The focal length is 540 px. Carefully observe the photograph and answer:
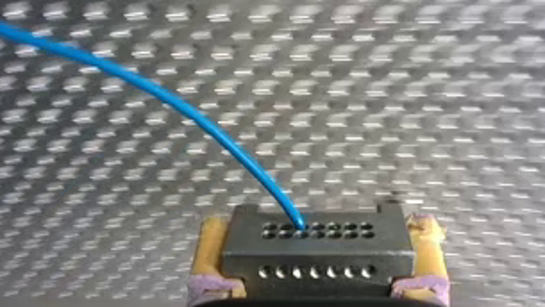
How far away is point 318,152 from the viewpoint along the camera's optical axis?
305 mm

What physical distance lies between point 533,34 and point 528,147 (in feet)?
0.224

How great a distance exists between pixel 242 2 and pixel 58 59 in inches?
4.01

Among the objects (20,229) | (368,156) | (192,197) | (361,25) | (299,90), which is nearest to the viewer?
(361,25)

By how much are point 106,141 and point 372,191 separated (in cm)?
15.7

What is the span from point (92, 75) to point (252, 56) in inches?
3.38

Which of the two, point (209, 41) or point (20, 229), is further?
point (20, 229)

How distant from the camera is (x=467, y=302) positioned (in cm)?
37.1

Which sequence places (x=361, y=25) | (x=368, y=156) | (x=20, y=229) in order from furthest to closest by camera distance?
(x=20, y=229) → (x=368, y=156) → (x=361, y=25)

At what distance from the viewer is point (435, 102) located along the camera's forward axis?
0.916ft

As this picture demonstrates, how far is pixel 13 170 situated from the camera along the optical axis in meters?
0.336

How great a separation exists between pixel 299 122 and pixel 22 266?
0.231 meters

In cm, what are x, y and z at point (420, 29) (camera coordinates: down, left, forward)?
(-6.0, -7.2, 25.6)

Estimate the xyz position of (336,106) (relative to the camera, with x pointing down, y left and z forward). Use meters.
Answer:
(-0.025, -0.034, 0.286)

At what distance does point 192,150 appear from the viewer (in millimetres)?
311

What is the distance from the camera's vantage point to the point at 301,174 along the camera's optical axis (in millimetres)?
315

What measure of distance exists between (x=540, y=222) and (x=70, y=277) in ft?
1.039

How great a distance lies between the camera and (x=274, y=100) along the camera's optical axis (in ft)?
0.942

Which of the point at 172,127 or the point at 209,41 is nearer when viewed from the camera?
the point at 209,41

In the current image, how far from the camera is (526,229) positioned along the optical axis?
32.7 centimetres

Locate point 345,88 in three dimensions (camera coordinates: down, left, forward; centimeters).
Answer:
(-3.4, -3.8, 27.9)

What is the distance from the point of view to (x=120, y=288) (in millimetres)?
391

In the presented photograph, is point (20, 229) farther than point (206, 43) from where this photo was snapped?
Yes
